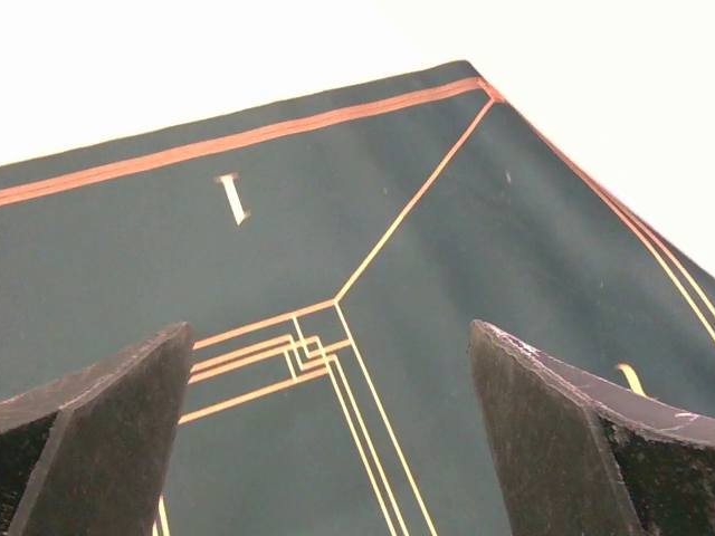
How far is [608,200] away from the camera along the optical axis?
13.92 inches

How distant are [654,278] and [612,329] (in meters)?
0.050

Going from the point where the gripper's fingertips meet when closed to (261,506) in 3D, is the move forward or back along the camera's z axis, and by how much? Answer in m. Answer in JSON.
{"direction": "forward", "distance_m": 0.089}

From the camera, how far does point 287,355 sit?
279 millimetres

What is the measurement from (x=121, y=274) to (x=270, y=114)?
6.76 inches

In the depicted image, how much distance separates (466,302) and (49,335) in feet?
0.824

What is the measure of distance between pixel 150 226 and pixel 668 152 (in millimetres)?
363

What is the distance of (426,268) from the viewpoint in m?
0.317

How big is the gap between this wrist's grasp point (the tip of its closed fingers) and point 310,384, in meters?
0.130

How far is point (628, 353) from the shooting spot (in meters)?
0.294

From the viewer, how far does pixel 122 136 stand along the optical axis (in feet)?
1.183

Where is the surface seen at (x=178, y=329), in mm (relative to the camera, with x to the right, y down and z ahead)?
(-50, 17, 134)

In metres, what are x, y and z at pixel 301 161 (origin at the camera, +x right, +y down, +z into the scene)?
(-0.042, -0.079, 0.358)

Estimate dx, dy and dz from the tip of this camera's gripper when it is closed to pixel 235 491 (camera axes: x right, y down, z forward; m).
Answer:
(-0.052, 0.085, 0.091)

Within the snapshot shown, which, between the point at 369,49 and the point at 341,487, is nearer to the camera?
the point at 341,487

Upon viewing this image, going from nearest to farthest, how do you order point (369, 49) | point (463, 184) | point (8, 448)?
point (8, 448) → point (463, 184) → point (369, 49)

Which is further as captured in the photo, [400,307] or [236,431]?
[400,307]

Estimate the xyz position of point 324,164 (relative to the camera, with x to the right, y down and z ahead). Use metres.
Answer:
(-0.025, -0.076, 0.359)

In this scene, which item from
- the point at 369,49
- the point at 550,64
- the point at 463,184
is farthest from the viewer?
the point at 369,49

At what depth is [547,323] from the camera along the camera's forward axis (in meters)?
0.301

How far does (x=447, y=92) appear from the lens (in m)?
0.410

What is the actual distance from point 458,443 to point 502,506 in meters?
0.036

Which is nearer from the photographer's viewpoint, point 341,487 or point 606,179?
point 341,487

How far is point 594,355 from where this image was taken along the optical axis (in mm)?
292

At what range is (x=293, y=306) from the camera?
29.6 cm

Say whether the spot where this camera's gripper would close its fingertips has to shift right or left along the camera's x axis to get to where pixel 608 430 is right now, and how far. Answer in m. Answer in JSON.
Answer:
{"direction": "right", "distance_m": 0.049}

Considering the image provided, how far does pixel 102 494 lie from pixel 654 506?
9.2cm
